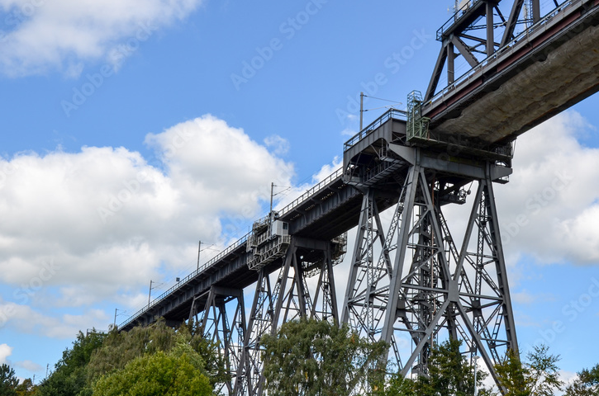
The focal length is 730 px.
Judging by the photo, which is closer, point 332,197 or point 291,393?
point 291,393

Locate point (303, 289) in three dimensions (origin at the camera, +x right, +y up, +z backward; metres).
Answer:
(0.30, -6.45, -51.37)

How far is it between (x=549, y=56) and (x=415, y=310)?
1422 cm

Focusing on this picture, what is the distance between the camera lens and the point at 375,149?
36784mm

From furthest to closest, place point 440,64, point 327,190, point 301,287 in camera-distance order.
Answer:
point 301,287, point 327,190, point 440,64

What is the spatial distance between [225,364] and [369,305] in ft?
72.5

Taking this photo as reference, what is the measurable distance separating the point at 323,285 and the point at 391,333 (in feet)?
56.7

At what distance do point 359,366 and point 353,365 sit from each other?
30cm

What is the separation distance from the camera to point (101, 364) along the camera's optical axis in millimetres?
50833

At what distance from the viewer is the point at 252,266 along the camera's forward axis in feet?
177

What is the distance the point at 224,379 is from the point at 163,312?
29.8 meters

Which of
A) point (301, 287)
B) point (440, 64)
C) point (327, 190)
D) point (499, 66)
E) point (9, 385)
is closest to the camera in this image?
point (499, 66)

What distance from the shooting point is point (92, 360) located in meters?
52.7

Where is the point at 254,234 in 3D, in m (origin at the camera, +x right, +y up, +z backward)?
(-3.31, -2.70, -53.48)

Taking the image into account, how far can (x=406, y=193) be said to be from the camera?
3487cm

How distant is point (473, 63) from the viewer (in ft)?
106

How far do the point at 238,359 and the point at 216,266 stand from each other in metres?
8.18

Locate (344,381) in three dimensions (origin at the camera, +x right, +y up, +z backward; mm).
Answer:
(2070, -8356, -32955)

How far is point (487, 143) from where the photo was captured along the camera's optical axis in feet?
117

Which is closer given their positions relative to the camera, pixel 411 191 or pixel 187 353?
pixel 411 191

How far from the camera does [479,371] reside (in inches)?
1311

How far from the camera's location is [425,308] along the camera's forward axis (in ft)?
119

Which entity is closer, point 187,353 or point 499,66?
point 499,66
